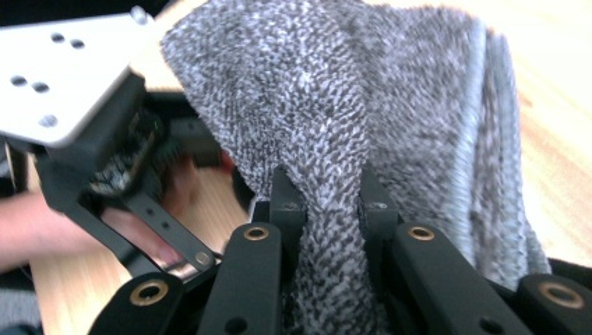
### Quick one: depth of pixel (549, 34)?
Roughly 21.8 cm.

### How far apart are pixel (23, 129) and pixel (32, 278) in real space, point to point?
Estimated: 24.5 cm.

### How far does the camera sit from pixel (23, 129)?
Roughly 10.6 cm.

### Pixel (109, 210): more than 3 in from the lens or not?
Yes

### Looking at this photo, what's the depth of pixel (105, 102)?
It's 13.2 cm away.

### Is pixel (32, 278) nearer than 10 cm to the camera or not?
No

